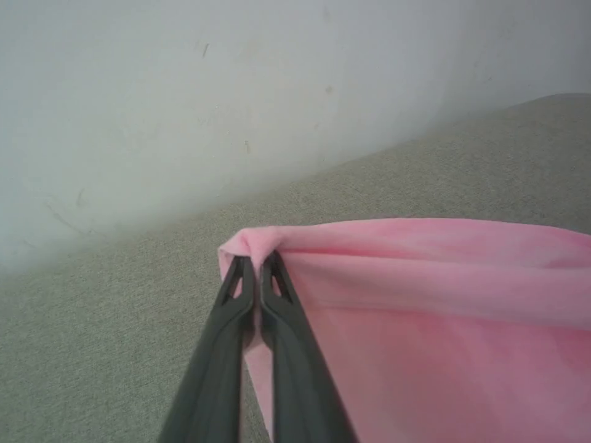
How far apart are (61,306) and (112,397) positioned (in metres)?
0.117

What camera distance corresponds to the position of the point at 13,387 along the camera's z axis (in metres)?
0.206

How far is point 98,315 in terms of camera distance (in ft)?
0.799

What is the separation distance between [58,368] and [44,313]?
0.220ft

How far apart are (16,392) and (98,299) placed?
86 mm

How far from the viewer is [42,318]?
0.815ft

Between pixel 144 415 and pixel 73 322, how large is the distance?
0.116 meters

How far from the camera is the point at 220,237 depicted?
11.42 inches

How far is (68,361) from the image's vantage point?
0.217 m

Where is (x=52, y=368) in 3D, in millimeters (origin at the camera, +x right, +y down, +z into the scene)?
(-188, 115, 214)

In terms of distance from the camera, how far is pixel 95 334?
230 mm

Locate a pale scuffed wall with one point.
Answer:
(59, 92)

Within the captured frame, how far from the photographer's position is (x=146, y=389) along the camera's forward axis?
0.195 m

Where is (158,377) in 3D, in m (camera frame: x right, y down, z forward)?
(-0.094, 0.108, 0.200)

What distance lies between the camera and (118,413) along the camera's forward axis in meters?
0.187
